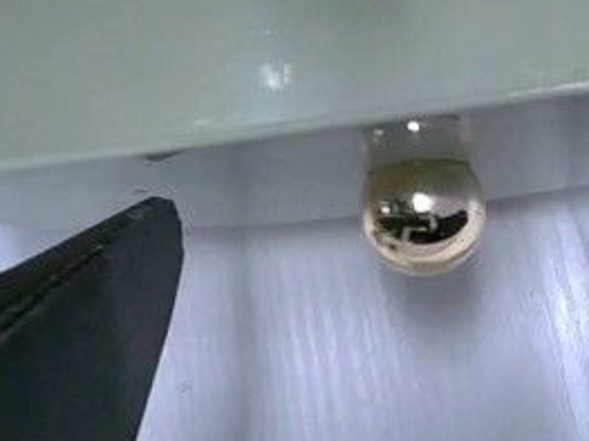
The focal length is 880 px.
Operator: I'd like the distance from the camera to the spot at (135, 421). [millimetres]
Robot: That's 140 mm.
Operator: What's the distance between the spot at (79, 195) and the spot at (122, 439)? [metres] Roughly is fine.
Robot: Roughly 0.05 m in a straight line.
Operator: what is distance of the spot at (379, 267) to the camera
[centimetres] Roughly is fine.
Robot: It's 22 cm away.
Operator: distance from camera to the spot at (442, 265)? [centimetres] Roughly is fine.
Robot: Approximately 16 cm.
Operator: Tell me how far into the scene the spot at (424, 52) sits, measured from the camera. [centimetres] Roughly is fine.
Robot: Roughly 22 cm.
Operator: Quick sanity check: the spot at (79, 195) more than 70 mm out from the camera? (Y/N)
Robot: Y.
